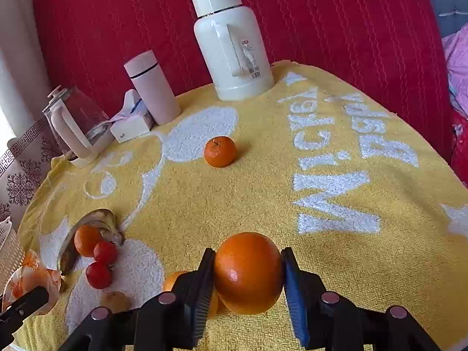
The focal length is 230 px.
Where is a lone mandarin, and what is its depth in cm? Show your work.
Position in the image: (220, 152)
Edge pixels: (205, 159), (235, 144)
Span in pixels = sqrt((235 - 205)**2 + (159 - 144)**2) = 34 px
Actual span ~ 4.1 cm
Distance = focal length * actual span / span in pixels = 230 * 4.1 / 34 = 27.7 cm
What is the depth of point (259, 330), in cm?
14.2
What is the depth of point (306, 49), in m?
0.676
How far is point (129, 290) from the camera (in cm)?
19.3
